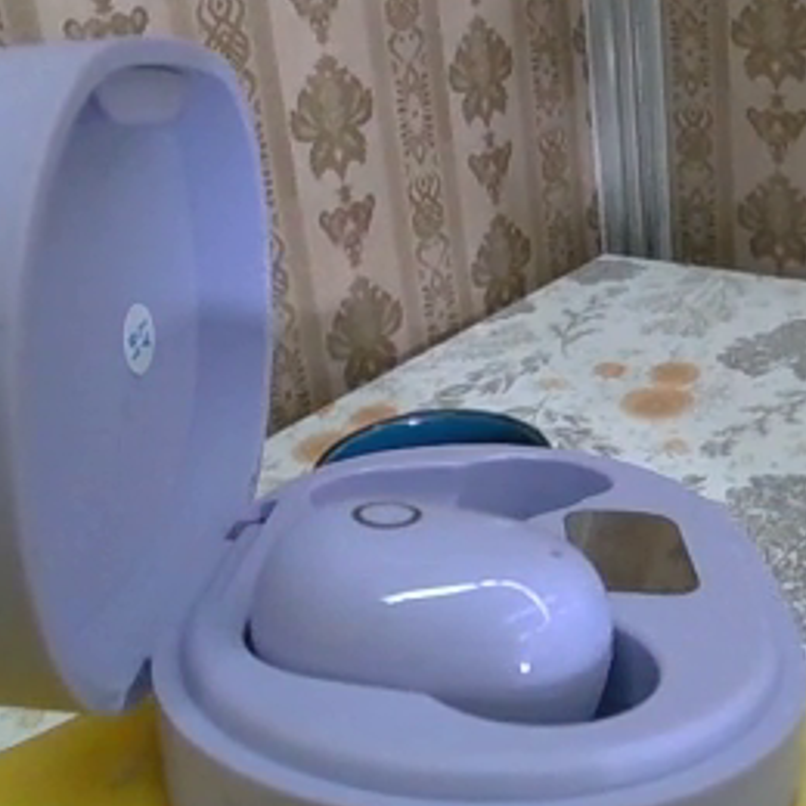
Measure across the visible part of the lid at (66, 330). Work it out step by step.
Real size ≈ 3.6 cm
Opposite edges: (66, 44), (66, 708)
Apparent size = 708 − 44 = 664 px
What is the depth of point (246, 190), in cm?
10.0
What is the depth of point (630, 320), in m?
0.789
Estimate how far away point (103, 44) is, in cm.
6.9
